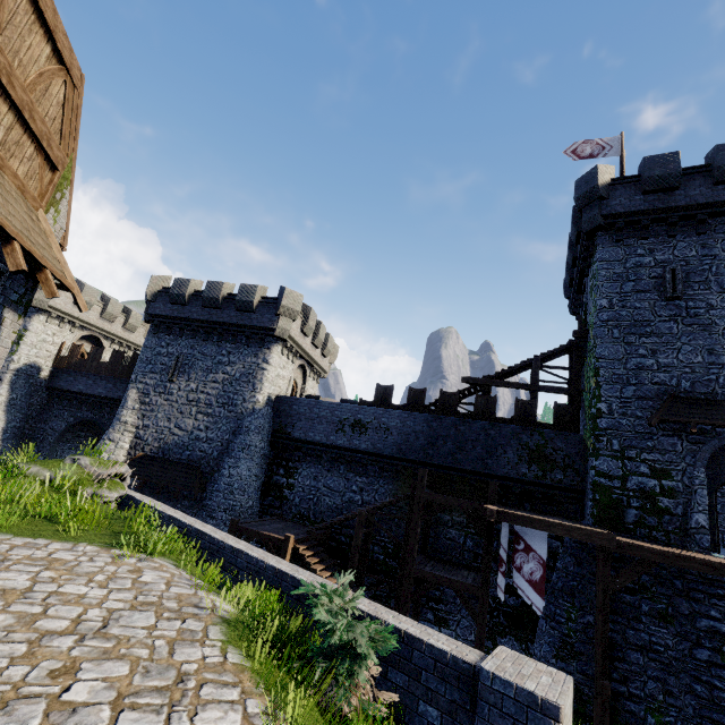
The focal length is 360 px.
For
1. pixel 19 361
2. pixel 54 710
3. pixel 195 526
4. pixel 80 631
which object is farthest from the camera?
pixel 19 361

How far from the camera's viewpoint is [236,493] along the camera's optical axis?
20297mm

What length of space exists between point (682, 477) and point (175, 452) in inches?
994

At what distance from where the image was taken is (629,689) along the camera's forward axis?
11.8 m

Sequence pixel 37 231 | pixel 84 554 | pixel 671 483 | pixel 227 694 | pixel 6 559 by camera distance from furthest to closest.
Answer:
pixel 671 483
pixel 37 231
pixel 84 554
pixel 6 559
pixel 227 694

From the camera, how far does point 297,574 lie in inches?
289

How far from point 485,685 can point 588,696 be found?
11402mm

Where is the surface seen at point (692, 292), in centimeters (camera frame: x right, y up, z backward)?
(1416, 299, -1554)

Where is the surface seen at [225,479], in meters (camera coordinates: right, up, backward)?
(-7.75, -6.66, -20.58)

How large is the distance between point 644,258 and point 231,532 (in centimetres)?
2277

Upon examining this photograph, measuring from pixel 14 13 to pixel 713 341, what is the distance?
2227 centimetres

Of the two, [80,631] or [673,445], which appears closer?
[80,631]

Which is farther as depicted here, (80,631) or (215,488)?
(215,488)

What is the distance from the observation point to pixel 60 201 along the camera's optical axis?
8.14 metres

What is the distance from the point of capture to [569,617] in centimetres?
1295

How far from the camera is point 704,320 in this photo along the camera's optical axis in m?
15.1

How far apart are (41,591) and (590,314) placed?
67.8 ft

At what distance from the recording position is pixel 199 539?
920 cm

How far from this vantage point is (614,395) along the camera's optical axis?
15.5 metres

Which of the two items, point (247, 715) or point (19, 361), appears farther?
point (19, 361)

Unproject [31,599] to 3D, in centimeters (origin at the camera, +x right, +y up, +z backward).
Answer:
(-405, -290, -443)

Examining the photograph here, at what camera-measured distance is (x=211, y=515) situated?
20.1 m

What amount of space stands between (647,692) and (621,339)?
1269 cm
